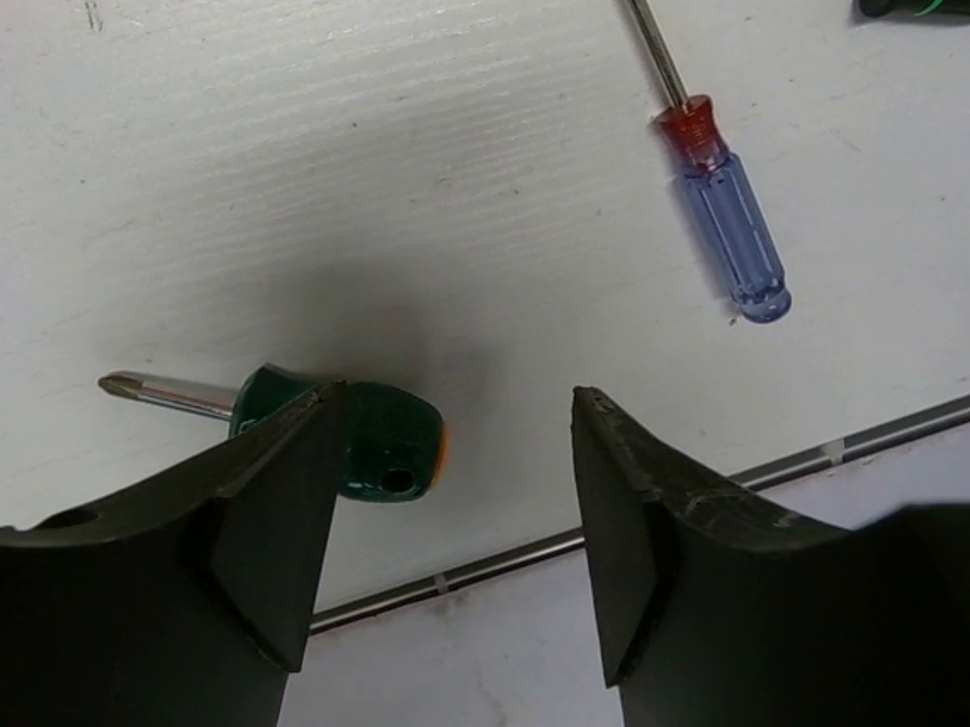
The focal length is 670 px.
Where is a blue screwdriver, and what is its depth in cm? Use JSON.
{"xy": [721, 199], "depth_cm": 19.0}
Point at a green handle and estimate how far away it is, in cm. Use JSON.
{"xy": [396, 430], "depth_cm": 18.7}
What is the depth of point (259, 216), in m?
0.18
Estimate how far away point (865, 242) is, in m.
0.22
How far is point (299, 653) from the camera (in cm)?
11.7
